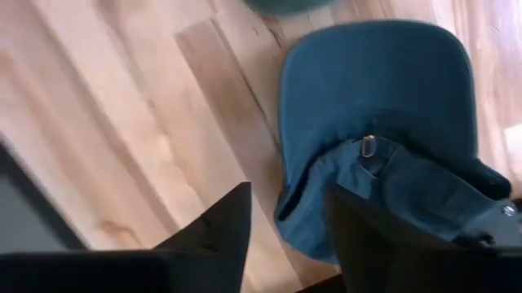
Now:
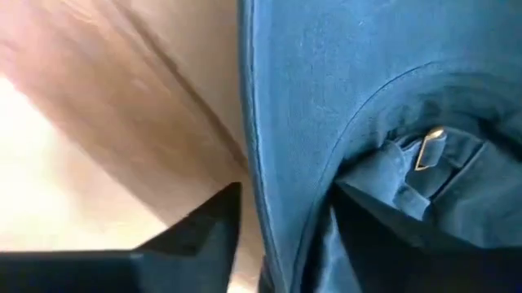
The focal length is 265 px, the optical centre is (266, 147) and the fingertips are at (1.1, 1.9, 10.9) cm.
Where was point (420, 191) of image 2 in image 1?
[366, 168]
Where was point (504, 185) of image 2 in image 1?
[415, 170]
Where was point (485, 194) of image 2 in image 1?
[405, 175]
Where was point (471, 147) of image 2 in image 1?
[392, 147]
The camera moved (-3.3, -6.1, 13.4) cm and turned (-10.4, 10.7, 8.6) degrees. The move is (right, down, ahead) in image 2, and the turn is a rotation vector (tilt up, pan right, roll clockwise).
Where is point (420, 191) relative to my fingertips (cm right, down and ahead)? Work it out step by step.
Same point in image 1: (366, 168)
Lens distortion: small
With the camera's turn undone = (366, 168) rotated by (10.4, -10.7, -8.6) degrees = (311, 109)
Shift in x = 311 - 420 = -109 px
Pixels from centre = 311 - 266 = 45 px
Depth = (focal length · move right - pixels from centre · move ahead) / shift = (265 · (-3.3) - 45 · 13.4) / (-109) = (-874.5 - 603) / (-109) = -1477.5 / (-109) = 13.6 cm
Right of the camera = (x - centre x) · depth / focal length = (420 - 266) · 13.6 / 265 = 7.9 cm
Down from the camera = (y - centre y) · depth / focal length = (191 - 147) · 13.6 / 265 = 2.3 cm
Offset = (right, down, depth) - fingertips = (7.9, 2.3, 13.6) - (1.1, 1.9, 10.9) = (6.8, 0.4, 2.7) cm
Between the fingers? no
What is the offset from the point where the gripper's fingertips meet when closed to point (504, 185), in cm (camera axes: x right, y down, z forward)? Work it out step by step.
Same point in image 1: (415, 170)
Lens distortion: small
With the camera's turn undone = (415, 170) rotated by (10.4, -10.7, -8.6) degrees = (354, 104)
Shift in x = 354 - 504 = -150 px
Pixels from centre = 354 - 266 = 88 px
Depth = (focal length · move right - pixels from centre · move ahead) / shift = (265 · (-3.3) - 88 · 13.4) / (-150) = (-874.5 - 1179.2) / (-150) = -2053.7 / (-150) = 13.7 cm
Right of the camera ≈ 12.5 cm
Down from the camera ≈ 2.0 cm
Offset = (right, down, depth) - fingertips = (12.5, 2.0, 13.7) - (1.1, 1.9, 10.9) = (11.4, 0.1, 2.8) cm
Between the fingers? no
